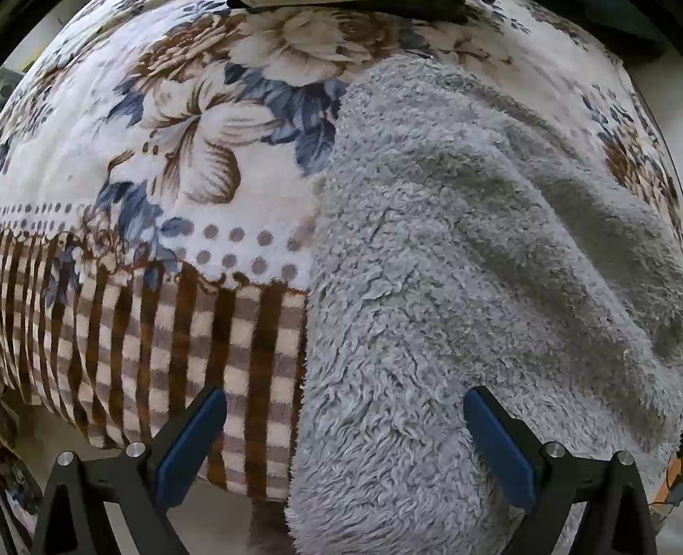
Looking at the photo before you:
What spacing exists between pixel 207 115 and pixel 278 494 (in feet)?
0.959

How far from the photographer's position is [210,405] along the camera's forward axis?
90 millimetres

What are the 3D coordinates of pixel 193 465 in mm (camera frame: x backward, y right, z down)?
(-70, -48, 59)

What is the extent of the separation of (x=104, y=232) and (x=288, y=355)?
180 mm

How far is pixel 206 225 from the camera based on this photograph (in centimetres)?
17.9

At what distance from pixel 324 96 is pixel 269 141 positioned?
0.204 feet

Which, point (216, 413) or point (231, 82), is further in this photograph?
point (231, 82)

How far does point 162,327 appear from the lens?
166 millimetres

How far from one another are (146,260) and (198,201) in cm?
5.6

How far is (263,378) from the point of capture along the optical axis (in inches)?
6.58

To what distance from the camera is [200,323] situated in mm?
169

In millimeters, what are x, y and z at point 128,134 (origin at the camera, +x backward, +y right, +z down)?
(-189, -195, -138)

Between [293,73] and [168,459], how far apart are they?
272 mm

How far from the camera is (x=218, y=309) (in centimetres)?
17.1

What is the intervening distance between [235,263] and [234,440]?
0.117 m

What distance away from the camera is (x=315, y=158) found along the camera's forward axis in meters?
0.193

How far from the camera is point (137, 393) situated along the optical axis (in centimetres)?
15.6

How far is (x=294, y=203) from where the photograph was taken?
7.34 inches

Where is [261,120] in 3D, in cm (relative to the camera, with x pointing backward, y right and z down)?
(-19.5, -6.2, -12.3)

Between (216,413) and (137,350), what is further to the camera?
(137,350)
